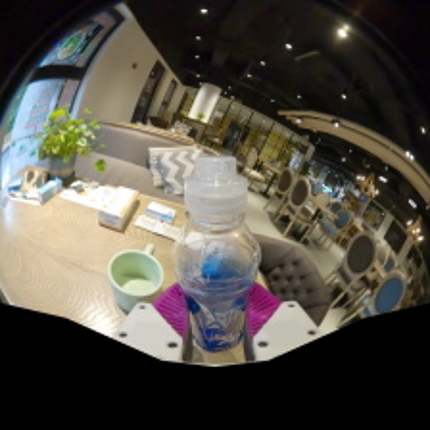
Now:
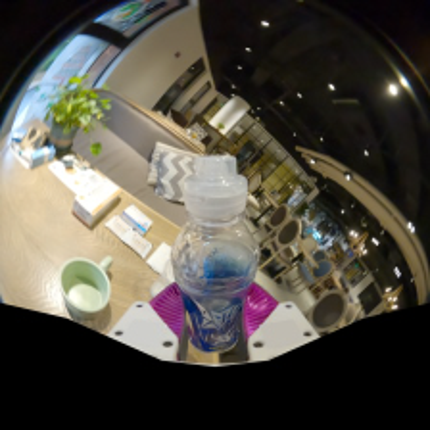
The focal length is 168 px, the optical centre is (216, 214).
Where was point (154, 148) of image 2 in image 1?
[149, 154]
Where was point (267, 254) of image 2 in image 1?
[286, 220]
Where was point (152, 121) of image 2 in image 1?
[137, 131]
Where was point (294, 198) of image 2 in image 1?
[294, 161]
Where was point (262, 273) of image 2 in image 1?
[287, 239]
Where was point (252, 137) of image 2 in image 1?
[233, 116]
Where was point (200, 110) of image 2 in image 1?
[175, 108]
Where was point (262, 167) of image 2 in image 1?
[253, 142]
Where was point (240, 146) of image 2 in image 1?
[226, 129]
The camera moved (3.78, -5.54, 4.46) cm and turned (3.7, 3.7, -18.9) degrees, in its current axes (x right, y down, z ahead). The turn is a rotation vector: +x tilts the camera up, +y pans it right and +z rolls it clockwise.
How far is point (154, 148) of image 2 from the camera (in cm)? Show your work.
In image 1: (149, 154)
Lens distortion: too large to triangulate
Depth by eye ≈ 129.0 cm
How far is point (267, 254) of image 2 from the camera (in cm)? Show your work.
In image 1: (286, 220)
Lens distortion: too large to triangulate
Depth by eye ≈ 324.1 cm
